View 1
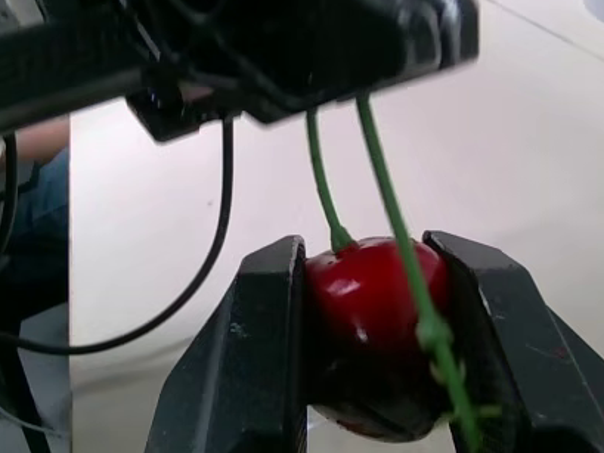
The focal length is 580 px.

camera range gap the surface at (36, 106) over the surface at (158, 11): 1.3 inches
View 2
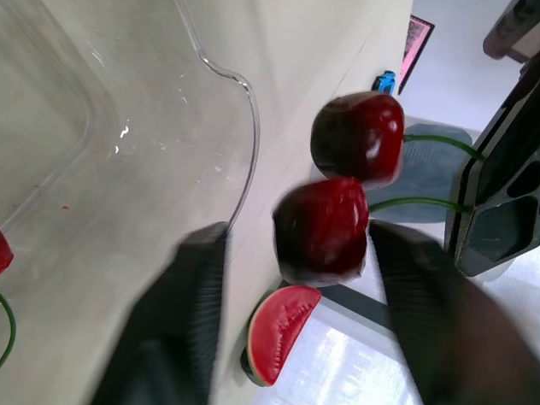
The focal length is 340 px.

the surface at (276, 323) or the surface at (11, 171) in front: The surface at (11, 171)
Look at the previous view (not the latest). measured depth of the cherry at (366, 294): 3.0 inches
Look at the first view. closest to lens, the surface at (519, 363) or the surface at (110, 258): The surface at (519, 363)
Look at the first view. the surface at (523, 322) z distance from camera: 2.6 inches
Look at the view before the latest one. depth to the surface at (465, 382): 2.9 inches
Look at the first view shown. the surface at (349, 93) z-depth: 2.4 inches
